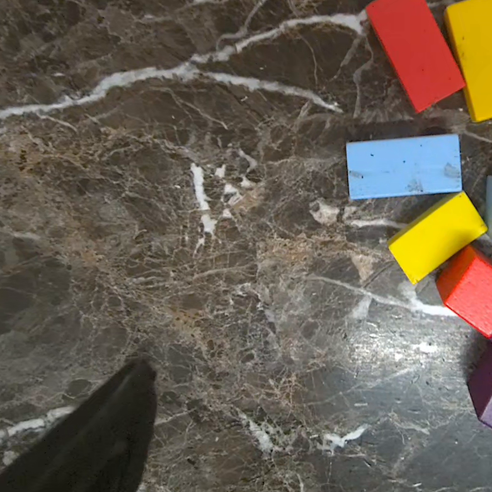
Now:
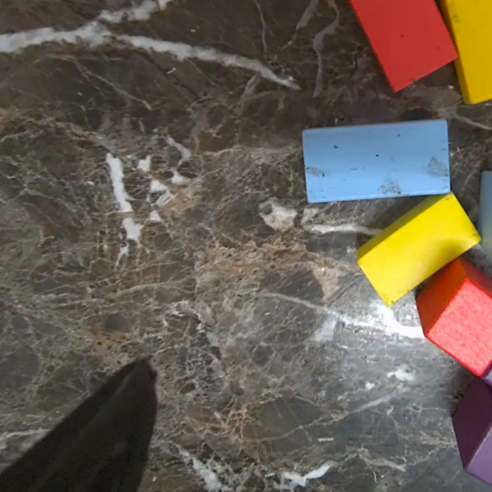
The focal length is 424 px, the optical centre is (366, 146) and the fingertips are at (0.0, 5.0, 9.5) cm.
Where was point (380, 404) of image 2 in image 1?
[407, 373]
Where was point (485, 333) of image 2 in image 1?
out of view
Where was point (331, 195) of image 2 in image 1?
[368, 193]
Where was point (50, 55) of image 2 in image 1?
[152, 88]
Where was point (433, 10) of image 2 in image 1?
[446, 50]
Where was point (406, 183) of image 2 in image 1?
[427, 183]
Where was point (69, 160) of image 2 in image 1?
[162, 168]
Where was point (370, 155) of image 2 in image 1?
[398, 161]
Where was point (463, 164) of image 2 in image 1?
[472, 170]
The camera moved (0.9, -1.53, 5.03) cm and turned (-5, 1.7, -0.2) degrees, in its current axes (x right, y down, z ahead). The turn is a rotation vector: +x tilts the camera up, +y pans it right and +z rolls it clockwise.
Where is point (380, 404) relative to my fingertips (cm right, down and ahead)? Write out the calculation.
Same point in image 1: (407, 373)
Lens distortion: small
With the camera's turn undone = (407, 373) rotated by (5, -1.7, 0.2) degrees = (392, 327)
Parallax in y = 327 − 404 = -77 px
Pixels from centre = 327 − 146 = 181 px
Depth = (focal length × move down − pixels from centre × move ahead) ÷ parallax = (424 × (-1.53) − 181 × 5.03) ÷ (-77) = (-648.72 − 910.43) ÷ (-77) = -1559.15 ÷ (-77) = 20.2 cm
Right of the camera ≈ 0.7 cm
Down from the camera ≈ 11.5 cm
From the fingertips = (right, down, depth) − fingertips = (0.7, 11.5, 20.2) − (0.0, 5.0, 9.5) = (0.7, 6.5, 10.7) cm
Would closing now pinch that exact spot? no
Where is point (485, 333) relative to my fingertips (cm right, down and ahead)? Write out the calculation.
Same point in image 1: out of view, so can't triangulate
Estimated depth ≈ 16.7 cm
Right of the camera ≈ 4.7 cm
Down from the camera ≈ 6.9 cm
From the fingertips = (right, down, depth) − fingertips = (4.7, 6.9, 16.7) − (0.0, 5.0, 9.5) = (4.7, 1.9, 7.2) cm
Would closing now pinch that exact spot? no
